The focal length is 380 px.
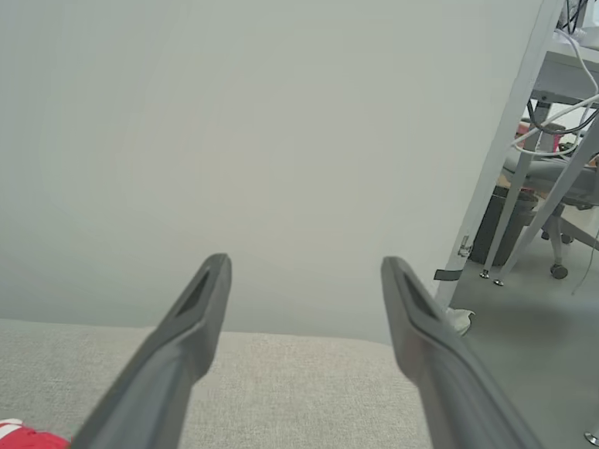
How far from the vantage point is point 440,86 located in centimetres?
48.2

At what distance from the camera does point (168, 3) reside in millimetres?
433

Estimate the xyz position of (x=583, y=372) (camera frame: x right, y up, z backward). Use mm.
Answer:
(863, -450, -1136)

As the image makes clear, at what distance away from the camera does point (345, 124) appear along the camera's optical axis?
1.642ft

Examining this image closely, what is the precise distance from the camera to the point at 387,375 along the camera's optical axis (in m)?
0.418

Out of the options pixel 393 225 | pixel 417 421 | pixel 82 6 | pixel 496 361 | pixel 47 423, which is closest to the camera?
pixel 47 423

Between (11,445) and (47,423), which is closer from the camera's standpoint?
(11,445)

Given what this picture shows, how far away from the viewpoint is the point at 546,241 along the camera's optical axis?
2.181 meters

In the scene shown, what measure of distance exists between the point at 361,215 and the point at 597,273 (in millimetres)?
1901

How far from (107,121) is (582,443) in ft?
3.945

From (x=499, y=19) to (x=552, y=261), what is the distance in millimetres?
1848

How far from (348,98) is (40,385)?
448 mm

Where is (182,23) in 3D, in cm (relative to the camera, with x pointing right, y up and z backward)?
(-13.8, 23.6, -44.2)

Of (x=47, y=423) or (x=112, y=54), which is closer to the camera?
(x=47, y=423)

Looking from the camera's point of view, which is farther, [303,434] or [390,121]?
[390,121]

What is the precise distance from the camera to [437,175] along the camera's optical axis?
0.539 meters

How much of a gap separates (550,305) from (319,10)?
1.536 m

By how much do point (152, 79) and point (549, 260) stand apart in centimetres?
210.0

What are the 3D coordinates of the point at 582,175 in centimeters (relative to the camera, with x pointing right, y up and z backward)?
(120.2, 20.7, -160.9)

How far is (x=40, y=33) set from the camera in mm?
440

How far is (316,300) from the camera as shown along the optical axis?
61.7 cm

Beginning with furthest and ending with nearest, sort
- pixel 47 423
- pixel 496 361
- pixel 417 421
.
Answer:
pixel 496 361, pixel 417 421, pixel 47 423

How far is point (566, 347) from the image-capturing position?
1.247 m
